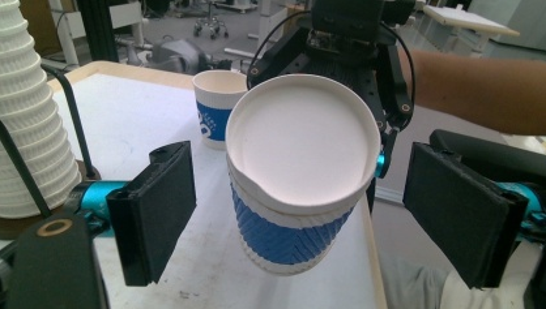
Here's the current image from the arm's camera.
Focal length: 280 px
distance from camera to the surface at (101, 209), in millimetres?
Approximately 73 mm.
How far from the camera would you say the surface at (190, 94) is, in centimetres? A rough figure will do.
About 53 cm from the camera.
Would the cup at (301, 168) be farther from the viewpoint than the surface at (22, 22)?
No.
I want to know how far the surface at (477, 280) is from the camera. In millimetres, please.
Roughly 72 mm.
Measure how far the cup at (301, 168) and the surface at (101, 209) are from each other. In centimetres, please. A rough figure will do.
Around 6 cm, point to point.
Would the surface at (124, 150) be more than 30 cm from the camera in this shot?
Yes.
